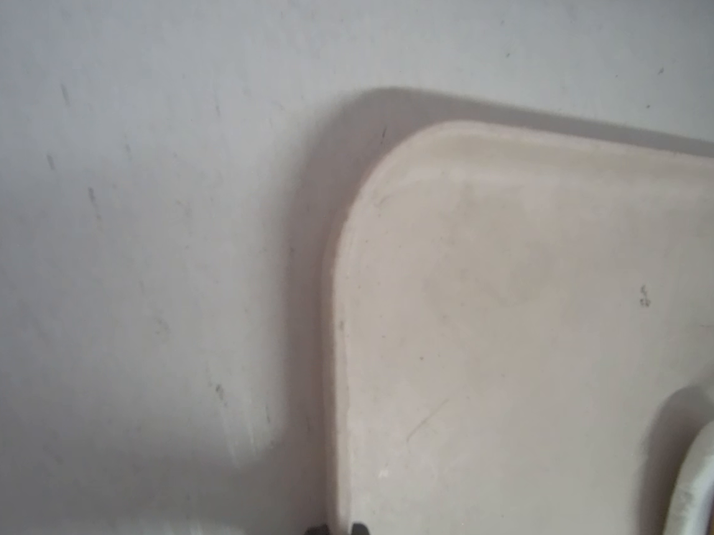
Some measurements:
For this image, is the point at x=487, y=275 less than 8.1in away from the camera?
yep
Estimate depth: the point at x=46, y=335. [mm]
It's about 64mm away.
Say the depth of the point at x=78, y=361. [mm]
Roughly 67mm from the viewpoint.
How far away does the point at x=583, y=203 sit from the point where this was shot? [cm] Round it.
It's 14cm away.
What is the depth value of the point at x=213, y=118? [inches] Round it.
It's 3in away.
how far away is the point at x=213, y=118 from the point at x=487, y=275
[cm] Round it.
Best guess: 8cm.
